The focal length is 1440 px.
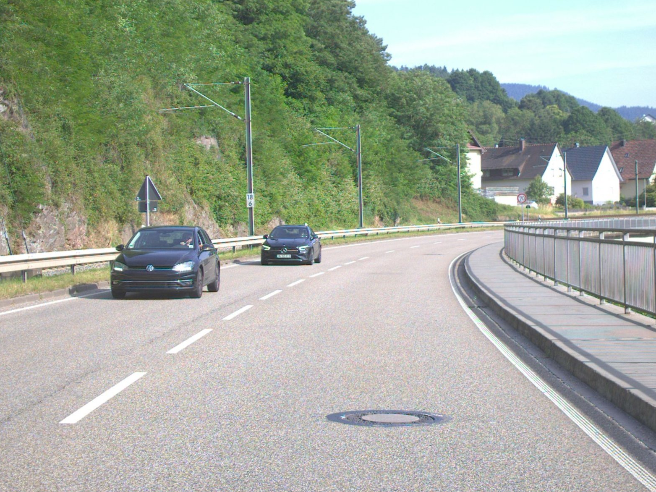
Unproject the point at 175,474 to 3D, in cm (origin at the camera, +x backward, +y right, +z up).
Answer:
(-876, -93, -138)

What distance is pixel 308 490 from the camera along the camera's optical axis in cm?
828

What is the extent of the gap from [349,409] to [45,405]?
2505mm

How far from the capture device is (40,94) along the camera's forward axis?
5663 centimetres

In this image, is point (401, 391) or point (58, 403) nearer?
point (58, 403)

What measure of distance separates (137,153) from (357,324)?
48.4 meters

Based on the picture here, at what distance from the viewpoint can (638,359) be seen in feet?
46.9

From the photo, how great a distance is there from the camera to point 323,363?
51.6 feet

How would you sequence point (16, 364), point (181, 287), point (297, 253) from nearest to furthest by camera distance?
point (16, 364), point (181, 287), point (297, 253)

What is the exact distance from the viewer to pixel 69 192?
57.4m

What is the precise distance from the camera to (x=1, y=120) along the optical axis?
53859 millimetres

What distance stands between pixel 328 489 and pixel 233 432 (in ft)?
7.51

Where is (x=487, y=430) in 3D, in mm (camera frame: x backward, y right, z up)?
(-10682, 1188, -1366)

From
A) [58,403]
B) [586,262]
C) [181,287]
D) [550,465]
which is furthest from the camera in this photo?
[181,287]

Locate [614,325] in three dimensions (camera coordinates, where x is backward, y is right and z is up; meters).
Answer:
(-18.73, 3.74, -1.02)

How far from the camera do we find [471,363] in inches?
625

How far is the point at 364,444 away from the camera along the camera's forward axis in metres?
9.91

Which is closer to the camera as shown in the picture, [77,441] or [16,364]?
[77,441]

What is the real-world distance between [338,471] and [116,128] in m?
58.5

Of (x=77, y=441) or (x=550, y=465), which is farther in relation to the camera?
(x=77, y=441)

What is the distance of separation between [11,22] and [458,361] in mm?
42000

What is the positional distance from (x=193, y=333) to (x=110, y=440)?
9.42 metres

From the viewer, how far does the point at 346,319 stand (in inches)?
888
